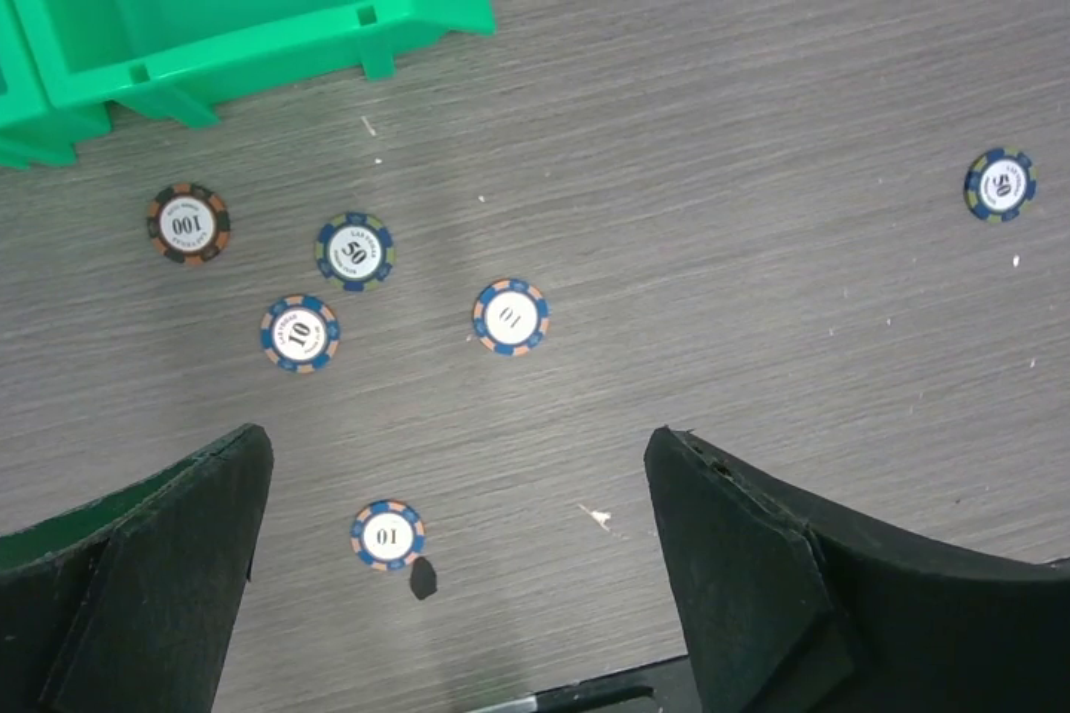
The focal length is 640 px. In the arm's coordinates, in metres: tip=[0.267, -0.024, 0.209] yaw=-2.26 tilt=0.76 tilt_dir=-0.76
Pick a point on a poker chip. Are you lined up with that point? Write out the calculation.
Poker chip: pixel (297, 323)
Spot straight below the gripper: (446, 348)
Error right in the image ≈ -0.077 m
Error up in the image ≈ 0.013 m
Image right, in the arm's axes = (cos(yaw), sin(yaw)) = (cos(-2.26), sin(-2.26)) = (-0.636, -0.772)
Image up, in the arm's axes = (-sin(yaw), cos(yaw)) = (0.772, -0.636)
Move = error right × image right + error up × image up = -0.077 × (-0.636, -0.772) + 0.013 × (0.772, -0.636) = (0.059, 0.051) m
Target = tip + move = (0.267, -0.024) + (0.059, 0.051) = (0.326, 0.027) m
Length of the move = √(0.059² + 0.051²) = 0.078 m
Lined up (within 0.02 m)? 0.078 ≥ 0.02, so no
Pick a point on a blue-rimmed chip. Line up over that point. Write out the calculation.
Blue-rimmed chip: pixel (355, 253)
Spot straight below the gripper: (446, 348)
Error right in the image ≈ -0.046 m
Error up in the image ≈ 0.050 m
Image right, in the arm's axes = (cos(yaw), sin(yaw)) = (cos(-2.26), sin(-2.26)) = (-0.636, -0.772)
Image up, in the arm's axes = (-sin(yaw), cos(yaw)) = (0.772, -0.636)
Move = error right × image right + error up × image up = -0.046 × (-0.636, -0.772) + 0.050 × (0.772, -0.636) = (0.068, 0.004) m
Target = tip + move = (0.267, -0.024) + (0.068, 0.004) = (0.335, -0.020) m
Length of the move = √(0.068² + 0.004²) = 0.068 m
Lined up before moving (within 0.02 m)? 0.068 ≥ 0.02, so no
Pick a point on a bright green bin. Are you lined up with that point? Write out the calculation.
Bright green bin: pixel (277, 40)
Spot straight below the gripper: (446, 348)
Error right in the image ≈ -0.065 m
Error up in the image ≈ 0.125 m
Image right, in the arm's axes = (cos(yaw), sin(yaw)) = (cos(-2.26), sin(-2.26)) = (-0.636, -0.772)
Image up, in the arm's axes = (-sin(yaw), cos(yaw)) = (0.772, -0.636)
Move = error right × image right + error up × image up = -0.065 × (-0.636, -0.772) + 0.125 × (0.772, -0.636) = (0.138, -0.029) m
Target = tip + move = (0.267, -0.024) + (0.138, -0.029) = (0.405, -0.053) m
Length of the move = √(0.138² + (-0.029)²) = 0.141 m
Lined up (within 0.02 m)? 0.141 ≥ 0.02, so no
